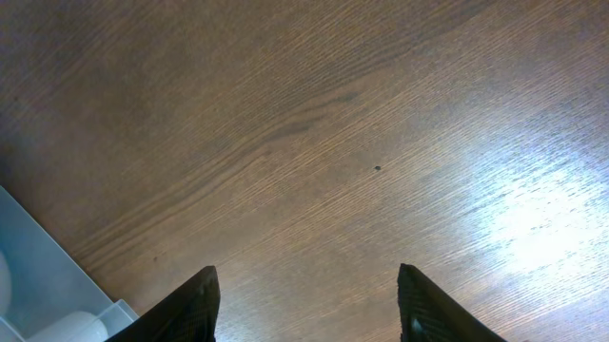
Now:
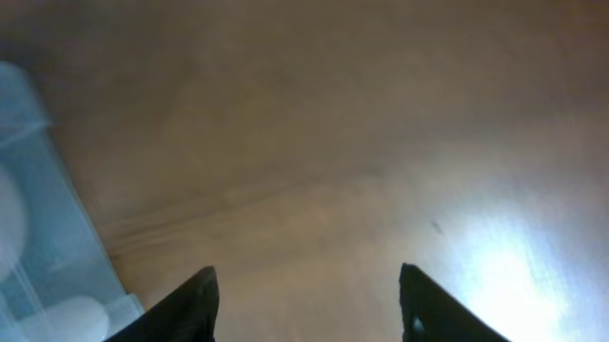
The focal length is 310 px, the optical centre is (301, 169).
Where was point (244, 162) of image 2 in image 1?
[176, 153]
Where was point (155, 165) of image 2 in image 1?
[99, 178]
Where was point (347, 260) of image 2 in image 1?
[302, 222]
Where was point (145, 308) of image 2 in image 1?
[136, 311]
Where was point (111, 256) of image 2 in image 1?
[91, 271]
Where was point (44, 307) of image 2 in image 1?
[50, 329]
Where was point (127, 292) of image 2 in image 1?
[113, 300]
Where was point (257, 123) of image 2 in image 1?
[176, 110]
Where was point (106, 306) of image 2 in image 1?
[98, 316]
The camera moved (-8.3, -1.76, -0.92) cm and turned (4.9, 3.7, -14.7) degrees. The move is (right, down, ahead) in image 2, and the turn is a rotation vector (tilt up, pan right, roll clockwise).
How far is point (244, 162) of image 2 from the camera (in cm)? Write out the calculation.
Match in image 1: (176, 153)
Lens distortion: small
Without the rotation = (176, 153) rotated by (-4.9, -3.7, 14.7) degrees = (158, 145)
Shift in x = 158 - 244 = -86 px
Pixels from centre = 158 - 301 = -143 px
Depth = (focal length · move right - pixels from centre · move ahead) / shift = (310 · (-8.3) - (-143) · (-0.92)) / (-86) = (-2573 - 131.56) / (-86) = -2704.56 / (-86) = 31.4 cm
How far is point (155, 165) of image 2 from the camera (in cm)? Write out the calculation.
Match in image 1: (99, 178)
Lens distortion: small
Without the rotation = (99, 178) rotated by (-4.9, -3.7, 14.7) degrees = (71, 149)
Shift in x = 71 - 155 = -84 px
Pixels from centre = 71 - 301 = -230 px
Depth = (focal length · move right - pixels from centre · move ahead) / shift = (310 · (-8.3) - (-230) · (-0.92)) / (-84) = (-2573 - 211.6) / (-84) = -2784.6 / (-84) = 33.1 cm
